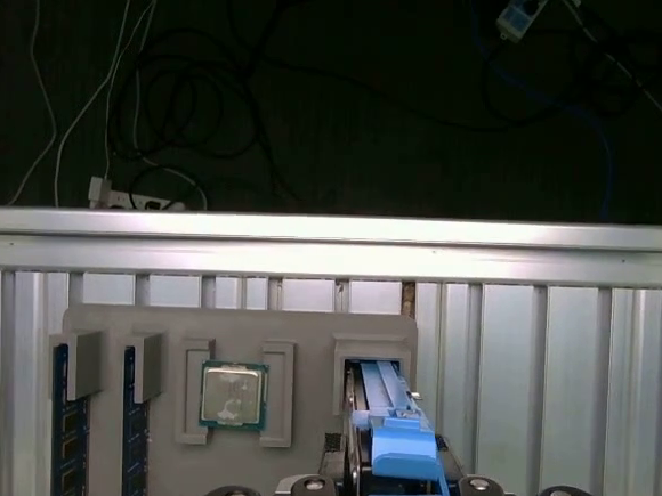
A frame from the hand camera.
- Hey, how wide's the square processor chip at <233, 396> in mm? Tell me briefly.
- Probably around 36 millimetres.
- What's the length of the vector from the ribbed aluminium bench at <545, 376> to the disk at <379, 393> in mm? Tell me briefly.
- Estimated: 144 millimetres.
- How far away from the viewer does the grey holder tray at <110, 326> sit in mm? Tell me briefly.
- The camera is 258 millimetres from the grey holder tray at <110, 326>.
